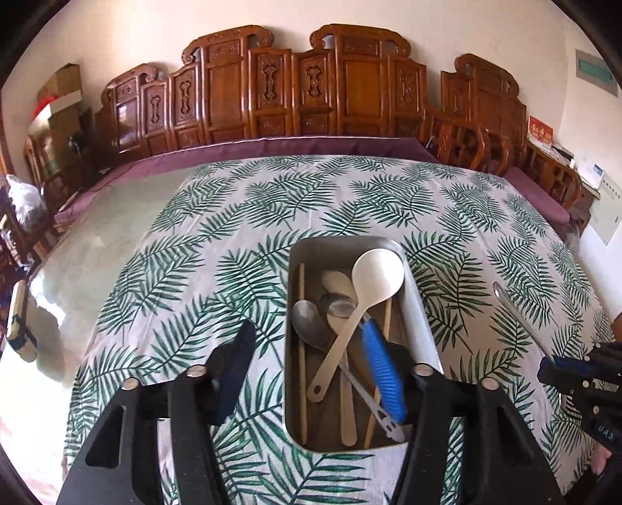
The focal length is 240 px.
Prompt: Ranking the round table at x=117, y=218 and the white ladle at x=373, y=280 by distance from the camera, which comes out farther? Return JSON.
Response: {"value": "round table"}

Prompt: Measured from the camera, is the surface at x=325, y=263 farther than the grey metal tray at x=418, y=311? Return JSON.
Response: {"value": true}

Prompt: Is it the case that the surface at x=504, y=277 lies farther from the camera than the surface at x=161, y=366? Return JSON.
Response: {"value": true}

